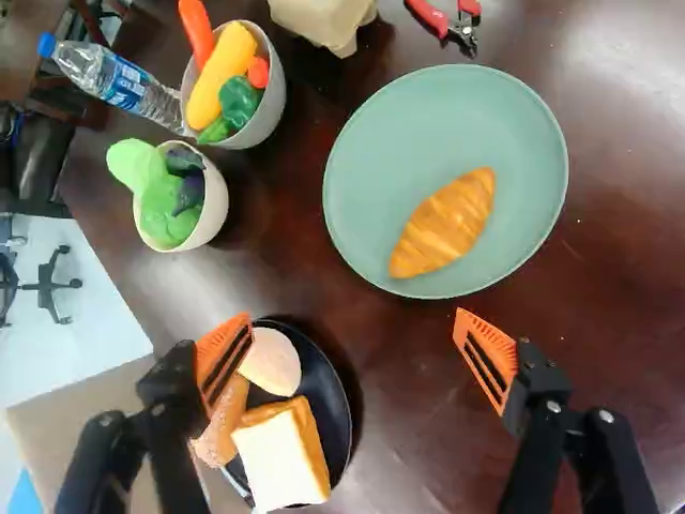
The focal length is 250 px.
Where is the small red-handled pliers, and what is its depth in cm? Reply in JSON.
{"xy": [428, 16], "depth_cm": 29.3}
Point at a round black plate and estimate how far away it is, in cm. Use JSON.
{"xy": [326, 374], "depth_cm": 33.1}
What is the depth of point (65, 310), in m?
2.032
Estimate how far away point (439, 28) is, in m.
0.289
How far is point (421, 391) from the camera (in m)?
0.296
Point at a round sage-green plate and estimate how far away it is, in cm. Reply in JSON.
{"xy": [365, 162], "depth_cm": 31.7}
